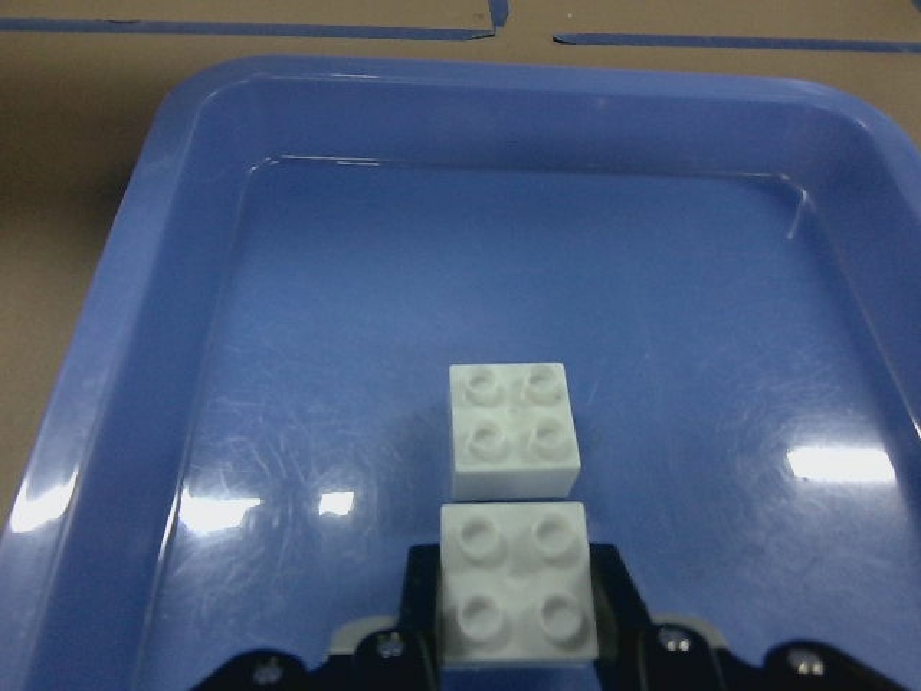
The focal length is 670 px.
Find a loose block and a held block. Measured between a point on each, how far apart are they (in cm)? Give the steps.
Loose block: pixel (513, 421), depth ≈ 17.5 cm
Held block: pixel (515, 582), depth ≈ 13.9 cm
Difference in the image plane ≈ 3.0 cm
Depth difference = 17.5 - 13.9 = 3.6 cm
Straight-line distance = √(difference in the image plane² + depth difference²) = √(3.0² + 3.6²) = 4.7 cm
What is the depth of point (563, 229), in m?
0.245
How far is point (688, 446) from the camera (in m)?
0.197
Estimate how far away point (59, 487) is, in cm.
14.5
